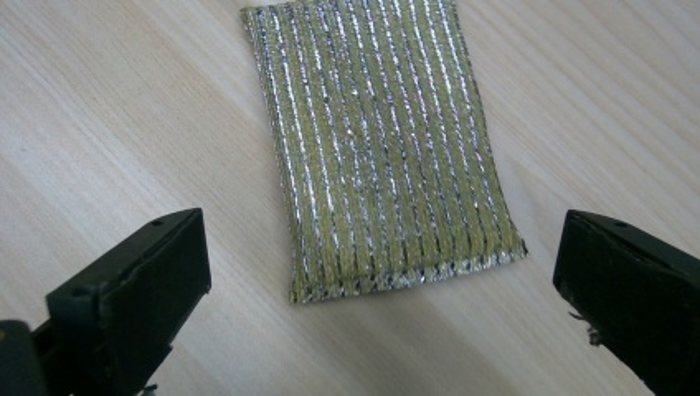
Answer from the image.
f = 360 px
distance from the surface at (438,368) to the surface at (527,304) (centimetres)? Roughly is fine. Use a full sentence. Measured in 3D, the distance from the surface at (438,368) to the surface at (527,304) is 5 cm.
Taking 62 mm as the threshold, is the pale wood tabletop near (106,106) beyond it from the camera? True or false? True.
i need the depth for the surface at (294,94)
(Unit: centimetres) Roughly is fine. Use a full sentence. Looking through the camera, the surface at (294,94) is about 15 cm away.
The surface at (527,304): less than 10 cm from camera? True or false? False.
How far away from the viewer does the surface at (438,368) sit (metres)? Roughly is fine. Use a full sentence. The distance from the camera to the surface at (438,368) is 0.14 m.
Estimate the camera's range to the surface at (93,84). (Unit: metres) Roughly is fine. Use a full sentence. The camera is separated from the surface at (93,84) by 0.15 m.
